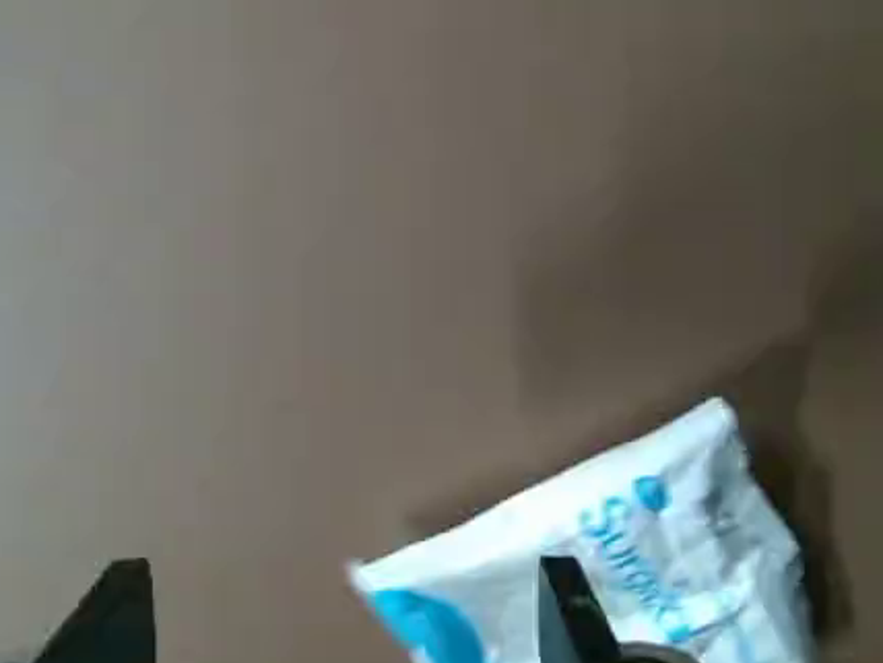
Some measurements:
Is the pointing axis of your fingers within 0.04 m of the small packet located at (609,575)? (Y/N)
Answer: N
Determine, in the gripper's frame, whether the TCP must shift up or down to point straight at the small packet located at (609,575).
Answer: down
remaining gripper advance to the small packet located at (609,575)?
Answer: around 0.047 m
